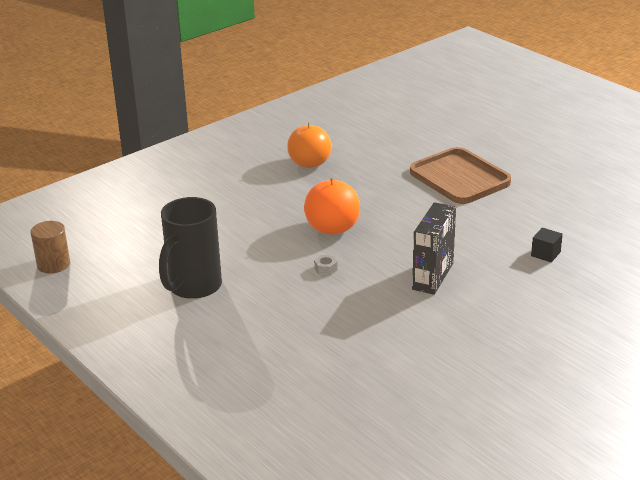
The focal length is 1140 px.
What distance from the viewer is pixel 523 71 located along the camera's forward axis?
193.6cm

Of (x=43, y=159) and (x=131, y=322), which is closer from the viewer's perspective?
(x=131, y=322)

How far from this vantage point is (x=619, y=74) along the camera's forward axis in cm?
334.4

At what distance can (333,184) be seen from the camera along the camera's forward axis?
1.493 meters

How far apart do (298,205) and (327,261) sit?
15.6 cm

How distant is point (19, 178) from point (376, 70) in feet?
4.217

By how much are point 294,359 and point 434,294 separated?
0.680ft

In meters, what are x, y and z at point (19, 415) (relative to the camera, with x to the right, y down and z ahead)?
(-0.562, 0.329, 2.142)

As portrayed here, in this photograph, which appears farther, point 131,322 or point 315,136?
point 315,136

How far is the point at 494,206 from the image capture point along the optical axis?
61.80 inches

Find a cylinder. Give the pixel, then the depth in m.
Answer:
(50, 247), 1.434 m

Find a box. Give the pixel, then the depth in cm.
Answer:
(433, 248), 136.2 cm

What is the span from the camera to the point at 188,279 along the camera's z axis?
1.387 metres

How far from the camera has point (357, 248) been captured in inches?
58.62

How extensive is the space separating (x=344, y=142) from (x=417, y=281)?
401mm

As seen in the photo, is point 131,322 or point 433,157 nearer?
point 131,322

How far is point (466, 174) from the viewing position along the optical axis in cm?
164.0

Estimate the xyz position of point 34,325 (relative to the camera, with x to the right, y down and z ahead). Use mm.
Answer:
(-344, 103, 1378)

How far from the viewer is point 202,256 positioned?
137.4cm
